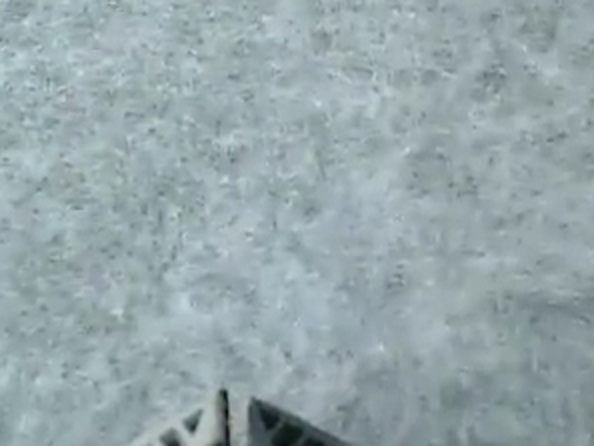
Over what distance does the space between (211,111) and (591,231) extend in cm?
8.4

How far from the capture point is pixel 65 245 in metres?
0.18

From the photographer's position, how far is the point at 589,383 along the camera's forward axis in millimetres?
166

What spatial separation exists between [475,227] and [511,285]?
0.01m

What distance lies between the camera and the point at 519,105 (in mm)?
198

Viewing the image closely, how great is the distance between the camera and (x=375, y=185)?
0.616 feet

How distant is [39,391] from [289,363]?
4.7 cm

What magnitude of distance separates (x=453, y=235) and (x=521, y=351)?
0.091 feet

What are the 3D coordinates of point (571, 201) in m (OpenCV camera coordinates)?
(0.057, -0.005, 0.186)

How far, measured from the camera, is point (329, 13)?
0.695 ft

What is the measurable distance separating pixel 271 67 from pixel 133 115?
0.03 metres

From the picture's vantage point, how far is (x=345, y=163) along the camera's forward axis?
191 mm

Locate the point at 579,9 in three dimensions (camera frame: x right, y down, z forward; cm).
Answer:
(6.6, -5.0, 21.2)

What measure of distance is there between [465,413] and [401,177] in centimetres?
5.2

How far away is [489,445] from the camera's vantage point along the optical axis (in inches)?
6.33

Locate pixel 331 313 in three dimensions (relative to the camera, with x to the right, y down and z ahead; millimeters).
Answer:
(7, 17, 174)

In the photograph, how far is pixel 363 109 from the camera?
19.8cm

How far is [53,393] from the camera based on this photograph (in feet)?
0.56
